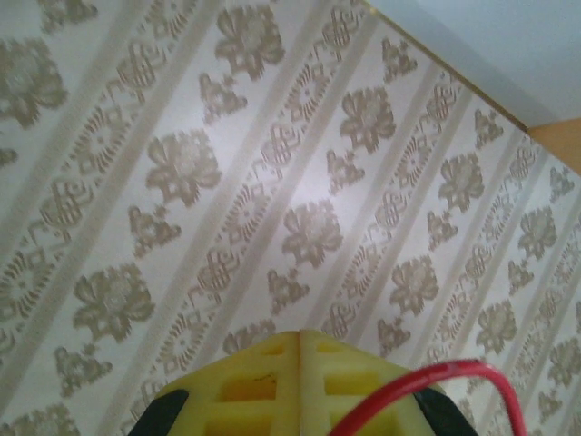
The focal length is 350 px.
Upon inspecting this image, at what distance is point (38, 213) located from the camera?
11.44 inches

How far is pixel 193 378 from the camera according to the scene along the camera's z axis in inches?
2.69

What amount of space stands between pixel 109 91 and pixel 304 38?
18.8 cm

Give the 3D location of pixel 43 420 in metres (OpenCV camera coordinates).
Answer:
(-0.215, 0.173, 0.301)

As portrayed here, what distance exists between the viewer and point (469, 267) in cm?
42.9

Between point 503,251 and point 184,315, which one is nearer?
point 184,315

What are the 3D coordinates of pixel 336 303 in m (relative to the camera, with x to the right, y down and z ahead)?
(0.046, 0.091, 0.378)

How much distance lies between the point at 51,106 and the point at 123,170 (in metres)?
0.074

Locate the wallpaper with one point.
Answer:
(182,163)

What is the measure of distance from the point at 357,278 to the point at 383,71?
223 millimetres

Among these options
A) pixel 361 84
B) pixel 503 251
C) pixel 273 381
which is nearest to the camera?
pixel 273 381

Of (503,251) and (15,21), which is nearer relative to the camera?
(15,21)

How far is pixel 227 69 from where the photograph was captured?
328mm

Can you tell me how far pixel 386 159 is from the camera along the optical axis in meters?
0.384

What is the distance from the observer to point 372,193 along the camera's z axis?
38.2cm

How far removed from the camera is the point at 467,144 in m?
0.414

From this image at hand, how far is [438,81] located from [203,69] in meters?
0.257

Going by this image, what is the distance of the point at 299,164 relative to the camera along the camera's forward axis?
0.355 metres

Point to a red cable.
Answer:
(427, 376)
